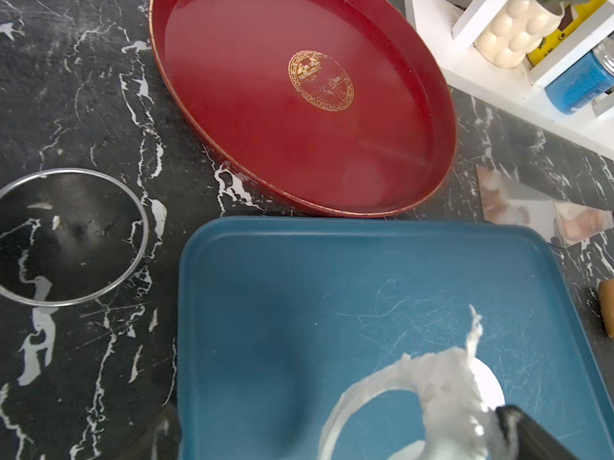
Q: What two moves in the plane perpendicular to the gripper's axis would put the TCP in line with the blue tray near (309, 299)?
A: You'd move 20 mm to the left and 60 mm down.
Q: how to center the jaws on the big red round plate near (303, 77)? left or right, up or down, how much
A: 33 mm to the left and 71 mm up.
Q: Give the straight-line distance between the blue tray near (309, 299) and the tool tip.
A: Distance is 149 mm.
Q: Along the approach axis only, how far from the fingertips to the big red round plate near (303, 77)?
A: Estimated 293 mm.
